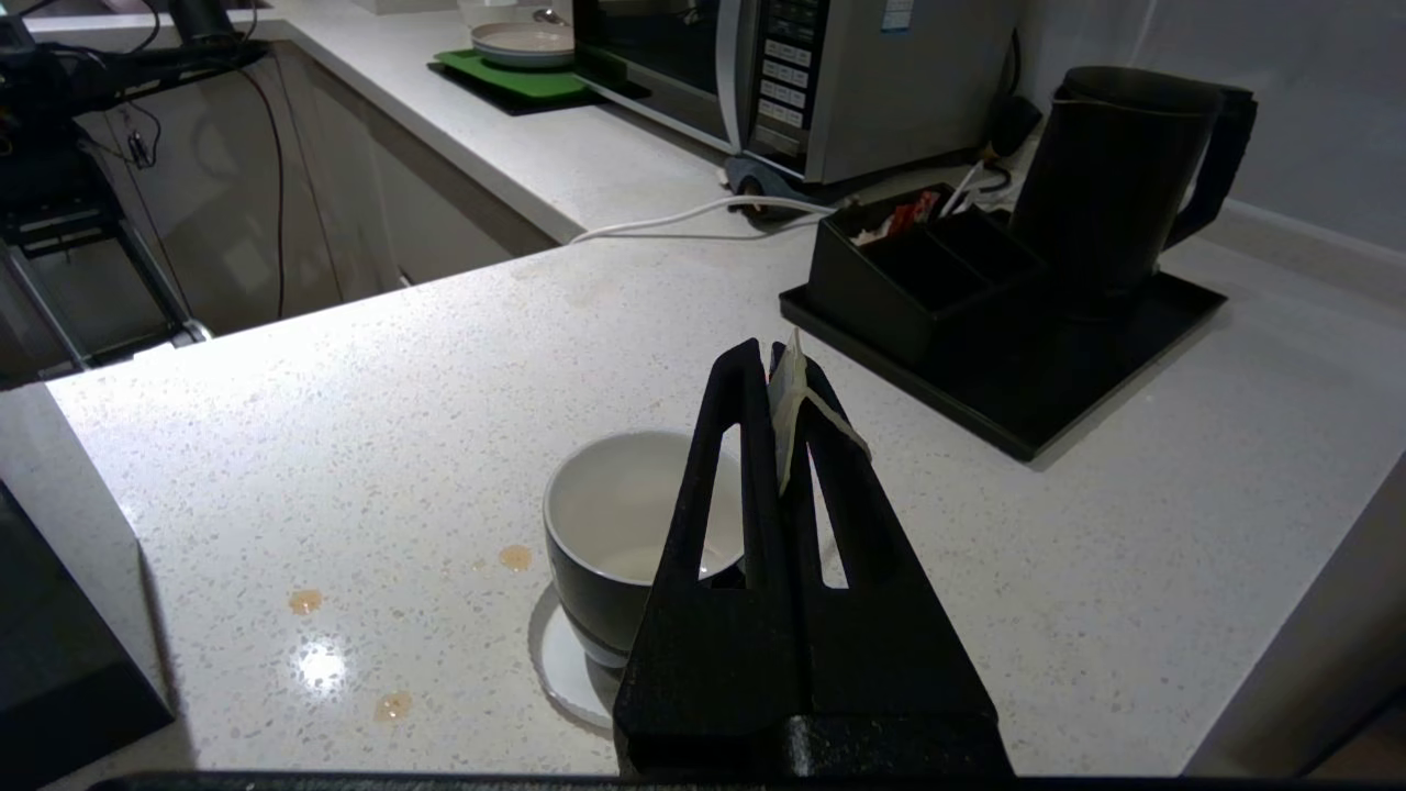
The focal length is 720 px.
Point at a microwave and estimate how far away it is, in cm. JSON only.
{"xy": [841, 89], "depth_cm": 72.0}
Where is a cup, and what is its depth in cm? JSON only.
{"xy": [612, 487], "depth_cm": 34.1}
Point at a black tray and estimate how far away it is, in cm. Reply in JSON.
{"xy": [1017, 393], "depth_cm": 53.5}
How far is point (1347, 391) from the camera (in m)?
0.58
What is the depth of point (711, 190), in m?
0.81
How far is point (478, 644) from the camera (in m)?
0.35
